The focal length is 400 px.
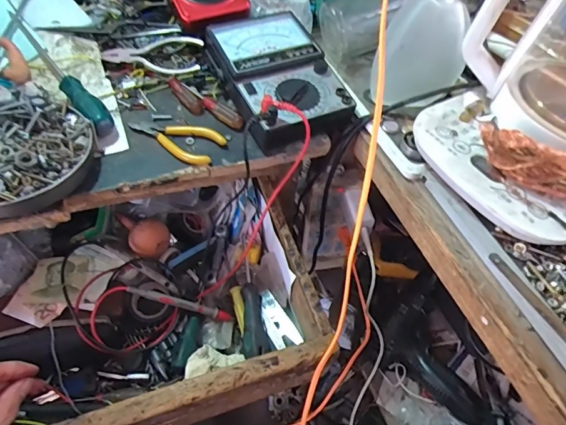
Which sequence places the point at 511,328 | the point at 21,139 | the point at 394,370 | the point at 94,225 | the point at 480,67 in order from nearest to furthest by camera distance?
the point at 511,328, the point at 21,139, the point at 480,67, the point at 94,225, the point at 394,370

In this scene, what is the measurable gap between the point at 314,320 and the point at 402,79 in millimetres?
260

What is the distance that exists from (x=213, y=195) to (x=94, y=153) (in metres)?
0.189

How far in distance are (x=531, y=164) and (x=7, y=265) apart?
52.7 centimetres

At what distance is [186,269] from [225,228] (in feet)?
0.249

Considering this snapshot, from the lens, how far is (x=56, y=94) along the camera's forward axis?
426mm

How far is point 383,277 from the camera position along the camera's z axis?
704mm

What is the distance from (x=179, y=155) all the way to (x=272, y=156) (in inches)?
3.78

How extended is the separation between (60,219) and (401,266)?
1.768ft

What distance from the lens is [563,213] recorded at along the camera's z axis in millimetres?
333

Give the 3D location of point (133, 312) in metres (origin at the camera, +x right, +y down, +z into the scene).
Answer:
(-0.175, 0.116, 0.460)

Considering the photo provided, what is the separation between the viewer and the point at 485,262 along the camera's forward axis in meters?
0.333

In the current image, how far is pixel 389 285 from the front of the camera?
2.309ft

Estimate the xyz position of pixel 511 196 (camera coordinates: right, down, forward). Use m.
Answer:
(0.189, -0.014, 0.336)

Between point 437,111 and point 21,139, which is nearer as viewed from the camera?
point 21,139

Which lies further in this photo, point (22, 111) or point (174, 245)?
point (174, 245)

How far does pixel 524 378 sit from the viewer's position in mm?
302

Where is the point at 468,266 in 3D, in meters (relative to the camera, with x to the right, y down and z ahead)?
(0.154, 0.045, 0.339)

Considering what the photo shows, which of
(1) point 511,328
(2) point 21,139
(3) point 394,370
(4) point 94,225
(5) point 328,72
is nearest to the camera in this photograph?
(1) point 511,328

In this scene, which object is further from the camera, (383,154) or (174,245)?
(174,245)

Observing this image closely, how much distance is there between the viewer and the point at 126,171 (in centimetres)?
37.8

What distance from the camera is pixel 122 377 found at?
1.455 ft

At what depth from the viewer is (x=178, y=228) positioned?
0.531 meters
